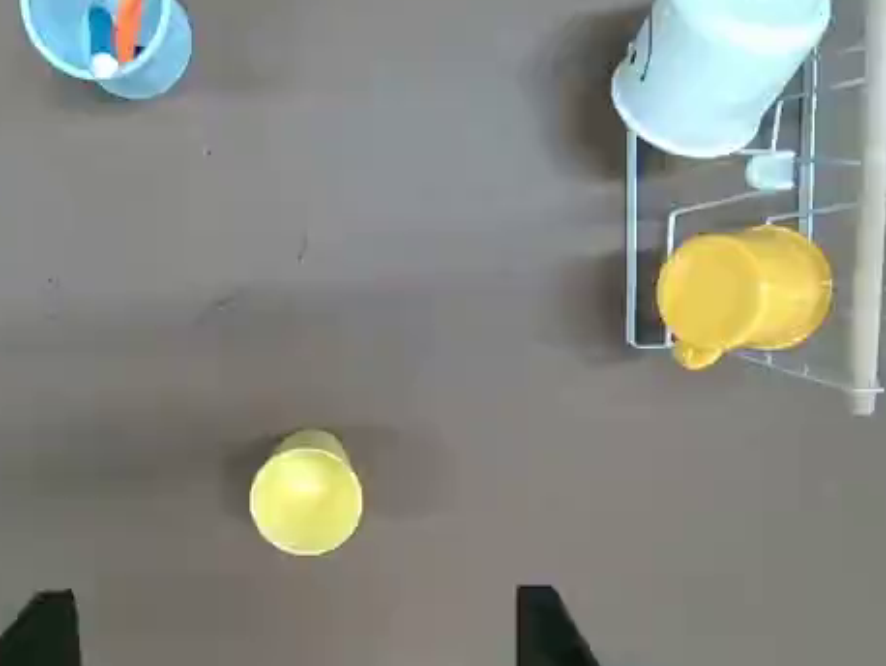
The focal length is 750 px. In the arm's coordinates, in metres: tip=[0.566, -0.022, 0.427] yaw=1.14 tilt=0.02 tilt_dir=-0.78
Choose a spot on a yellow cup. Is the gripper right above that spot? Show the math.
Yellow cup: at (753, 287)
Going straight down, the gripper lands at: (339, 325)
Gap right in the picture ≈ 0.227 m
Gap up in the picture ≈ 0.040 m
Picture right, in the arm's axes = (cos(yaw), sin(yaw)) = (cos(1.14), sin(1.14)) = (0.418, 0.909)
Picture up, in the arm's axes = (-sin(yaw), cos(yaw)) = (-0.909, 0.418)
Move = gap right × picture right + gap up × picture up = 0.227 × (0.418, 0.909) + 0.040 × (-0.909, 0.418) = (0.059, 0.223) m
Goal = tip + move = (0.566, -0.022) + (0.059, 0.223) = (0.625, 0.201) m
Length of the move = √(0.059² + 0.223²) = 0.231 m
Lined up (within 0.02 m)? 0.231 ≥ 0.02, so no
